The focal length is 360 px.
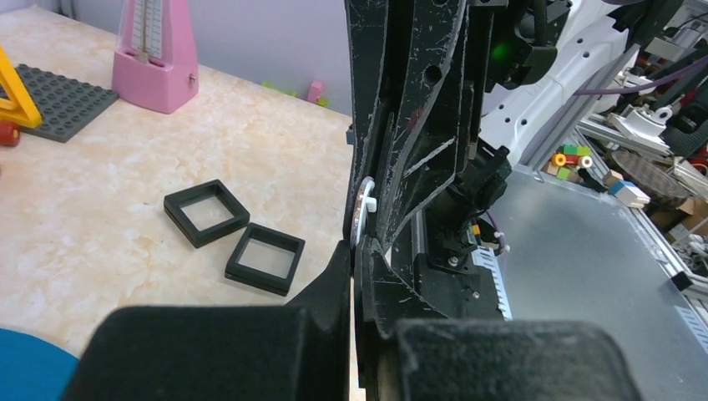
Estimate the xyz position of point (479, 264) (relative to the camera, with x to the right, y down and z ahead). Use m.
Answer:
(0.172, 0.092, 0.519)

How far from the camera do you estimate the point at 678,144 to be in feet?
10.477

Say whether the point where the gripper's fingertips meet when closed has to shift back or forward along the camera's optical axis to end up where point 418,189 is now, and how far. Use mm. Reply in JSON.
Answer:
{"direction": "forward", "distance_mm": 38}

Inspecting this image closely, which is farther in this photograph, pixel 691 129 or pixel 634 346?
pixel 691 129

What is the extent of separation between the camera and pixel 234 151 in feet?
1.751

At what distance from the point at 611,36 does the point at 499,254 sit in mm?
315

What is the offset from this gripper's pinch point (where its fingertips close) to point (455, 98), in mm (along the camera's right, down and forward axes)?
(47, -69, 26)

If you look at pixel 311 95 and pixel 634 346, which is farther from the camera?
pixel 311 95

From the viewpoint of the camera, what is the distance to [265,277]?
0.377m

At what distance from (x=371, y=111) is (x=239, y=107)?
0.525 m

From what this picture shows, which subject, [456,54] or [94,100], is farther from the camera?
[94,100]

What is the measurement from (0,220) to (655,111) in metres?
1.635

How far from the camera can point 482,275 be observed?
50.3 cm

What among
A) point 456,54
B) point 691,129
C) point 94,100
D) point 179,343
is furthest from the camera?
point 691,129

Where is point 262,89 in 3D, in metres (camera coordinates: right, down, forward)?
(-0.188, -0.214, 0.696)

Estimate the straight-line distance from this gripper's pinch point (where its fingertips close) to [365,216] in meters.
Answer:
0.013

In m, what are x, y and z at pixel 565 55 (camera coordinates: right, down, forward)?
(0.246, -0.173, 0.426)

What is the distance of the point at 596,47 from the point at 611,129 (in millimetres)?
1012

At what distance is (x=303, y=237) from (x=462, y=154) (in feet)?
0.986

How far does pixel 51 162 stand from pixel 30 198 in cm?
6.0

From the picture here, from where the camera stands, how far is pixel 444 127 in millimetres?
183

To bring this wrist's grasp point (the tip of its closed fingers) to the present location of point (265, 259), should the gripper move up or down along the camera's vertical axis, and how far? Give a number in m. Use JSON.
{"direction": "down", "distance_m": 0.048}

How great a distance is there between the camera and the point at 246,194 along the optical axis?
1.567ft

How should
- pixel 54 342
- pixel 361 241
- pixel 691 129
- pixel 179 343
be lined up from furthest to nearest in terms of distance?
pixel 691 129 > pixel 54 342 > pixel 361 241 > pixel 179 343

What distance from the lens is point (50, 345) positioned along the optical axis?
0.865 ft

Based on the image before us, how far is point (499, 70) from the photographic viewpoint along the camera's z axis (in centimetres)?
26.8

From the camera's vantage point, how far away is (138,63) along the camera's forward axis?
505mm
